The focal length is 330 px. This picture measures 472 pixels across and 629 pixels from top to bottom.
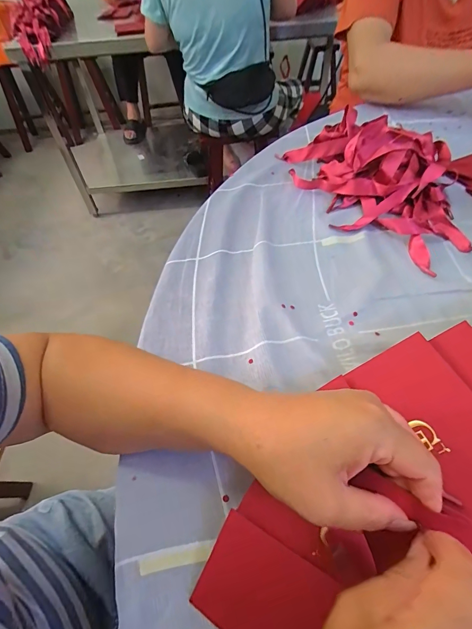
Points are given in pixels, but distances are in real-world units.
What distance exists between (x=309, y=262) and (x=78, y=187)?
2.066m

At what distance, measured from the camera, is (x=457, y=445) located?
0.224 metres

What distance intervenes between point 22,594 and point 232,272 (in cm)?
40.0

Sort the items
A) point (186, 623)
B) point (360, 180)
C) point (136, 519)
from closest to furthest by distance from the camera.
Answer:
point (186, 623), point (136, 519), point (360, 180)

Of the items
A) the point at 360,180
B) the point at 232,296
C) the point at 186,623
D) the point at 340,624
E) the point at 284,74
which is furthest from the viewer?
the point at 284,74

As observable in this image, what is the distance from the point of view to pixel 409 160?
0.453m

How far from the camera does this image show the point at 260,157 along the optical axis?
0.590 m

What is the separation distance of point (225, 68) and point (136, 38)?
1.966ft

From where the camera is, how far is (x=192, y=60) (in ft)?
3.861

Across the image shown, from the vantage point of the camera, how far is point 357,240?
43.6 centimetres

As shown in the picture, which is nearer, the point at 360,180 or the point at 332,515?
the point at 332,515

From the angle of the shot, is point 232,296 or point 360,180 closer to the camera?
point 232,296

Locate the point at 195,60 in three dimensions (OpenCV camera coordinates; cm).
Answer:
(-13.9, -89.4, 116.7)

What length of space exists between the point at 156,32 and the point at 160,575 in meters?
1.675

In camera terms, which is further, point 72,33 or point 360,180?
point 72,33

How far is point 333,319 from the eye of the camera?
0.357 m

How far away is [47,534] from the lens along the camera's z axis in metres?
0.399

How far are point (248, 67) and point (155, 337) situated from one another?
1196 millimetres

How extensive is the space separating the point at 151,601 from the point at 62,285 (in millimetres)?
1793

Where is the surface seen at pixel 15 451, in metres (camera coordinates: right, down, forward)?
(-0.725, 0.452, 1.080)

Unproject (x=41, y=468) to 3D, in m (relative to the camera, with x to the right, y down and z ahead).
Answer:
(-0.650, 0.515, 1.095)

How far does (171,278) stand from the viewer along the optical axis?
1.359 feet

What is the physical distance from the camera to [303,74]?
2374mm
